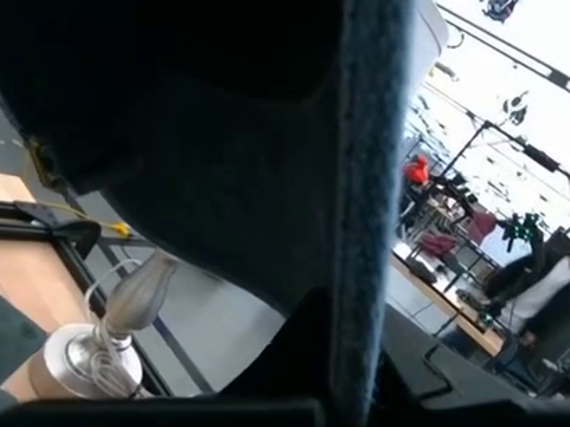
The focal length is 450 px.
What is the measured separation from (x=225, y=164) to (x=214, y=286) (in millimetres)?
2749

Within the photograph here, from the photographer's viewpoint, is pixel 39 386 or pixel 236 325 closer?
pixel 39 386

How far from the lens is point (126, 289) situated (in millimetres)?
514

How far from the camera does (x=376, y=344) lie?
69 mm

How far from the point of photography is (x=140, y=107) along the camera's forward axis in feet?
0.524

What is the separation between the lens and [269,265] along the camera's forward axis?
15.2 cm

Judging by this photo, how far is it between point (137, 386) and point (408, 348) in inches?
21.20

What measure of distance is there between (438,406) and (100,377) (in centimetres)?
55.3

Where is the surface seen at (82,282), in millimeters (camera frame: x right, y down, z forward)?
(-322, 110, 709)

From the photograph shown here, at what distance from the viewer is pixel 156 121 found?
161 millimetres

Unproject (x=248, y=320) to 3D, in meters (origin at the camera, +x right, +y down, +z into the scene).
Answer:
(-0.220, 0.662, 2.727)

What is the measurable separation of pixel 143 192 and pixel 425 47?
0.309 metres

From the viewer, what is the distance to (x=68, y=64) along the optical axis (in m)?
0.144

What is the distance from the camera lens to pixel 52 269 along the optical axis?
698 mm

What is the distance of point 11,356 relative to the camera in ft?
0.793

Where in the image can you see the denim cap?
[370, 276]

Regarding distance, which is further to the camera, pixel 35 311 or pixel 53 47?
pixel 35 311

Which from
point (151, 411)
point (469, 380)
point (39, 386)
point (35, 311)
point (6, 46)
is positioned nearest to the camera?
point (151, 411)
